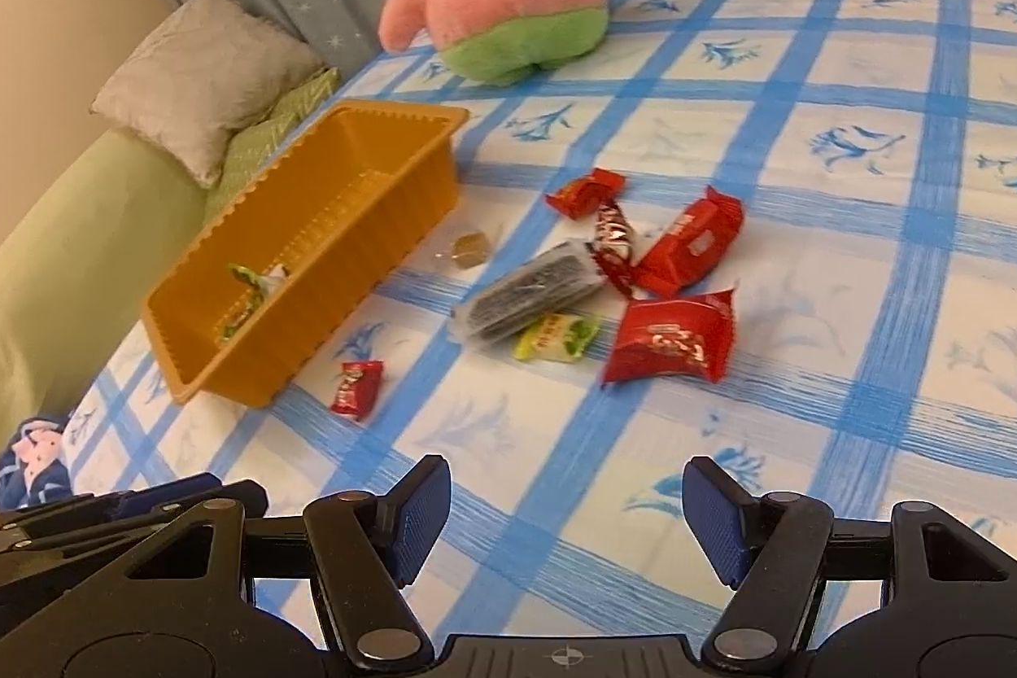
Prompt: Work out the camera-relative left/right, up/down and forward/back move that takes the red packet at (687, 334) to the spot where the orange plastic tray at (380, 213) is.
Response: left: 0.173 m, then up: 0.077 m, then forward: 0.128 m

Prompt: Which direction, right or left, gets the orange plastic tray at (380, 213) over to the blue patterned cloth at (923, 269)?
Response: right

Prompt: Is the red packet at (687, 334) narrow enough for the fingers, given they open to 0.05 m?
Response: yes

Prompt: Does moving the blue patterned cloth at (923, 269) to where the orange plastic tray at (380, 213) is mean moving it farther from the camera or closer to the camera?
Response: farther

